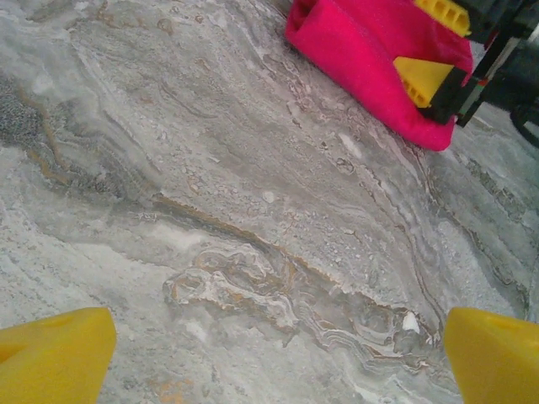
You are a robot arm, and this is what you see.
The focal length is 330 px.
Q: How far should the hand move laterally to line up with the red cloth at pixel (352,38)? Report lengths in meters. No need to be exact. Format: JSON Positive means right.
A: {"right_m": 0.07}
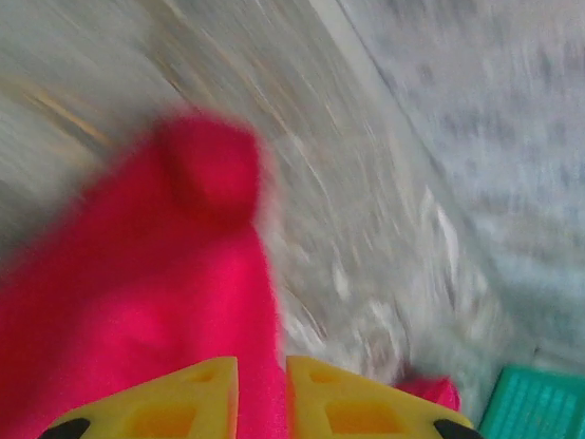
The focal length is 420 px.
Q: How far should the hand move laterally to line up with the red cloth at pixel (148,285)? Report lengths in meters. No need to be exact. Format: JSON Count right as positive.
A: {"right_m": -0.04}
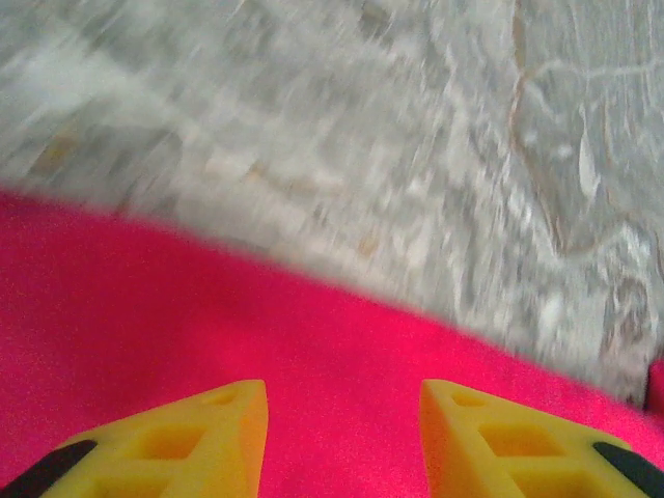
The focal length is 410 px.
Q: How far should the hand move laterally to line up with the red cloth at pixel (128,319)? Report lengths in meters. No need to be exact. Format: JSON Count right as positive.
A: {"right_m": -0.06}
